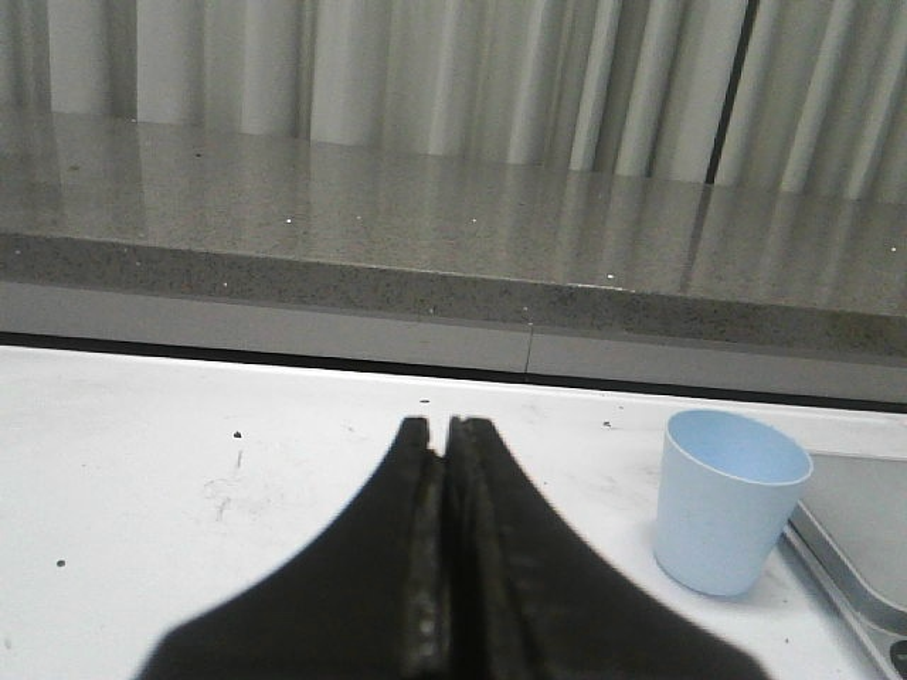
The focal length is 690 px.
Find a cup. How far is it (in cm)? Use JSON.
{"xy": [730, 499], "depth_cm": 35.6}
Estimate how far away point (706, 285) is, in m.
0.619
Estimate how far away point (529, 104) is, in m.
1.147
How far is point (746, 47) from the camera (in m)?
1.150
